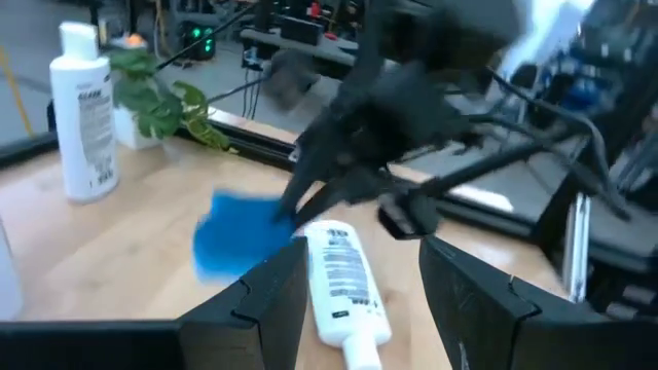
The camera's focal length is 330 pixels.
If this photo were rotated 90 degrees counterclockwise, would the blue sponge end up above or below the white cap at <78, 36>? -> above
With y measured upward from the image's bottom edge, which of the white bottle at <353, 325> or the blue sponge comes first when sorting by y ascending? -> the white bottle
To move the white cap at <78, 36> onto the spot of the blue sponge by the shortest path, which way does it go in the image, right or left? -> right
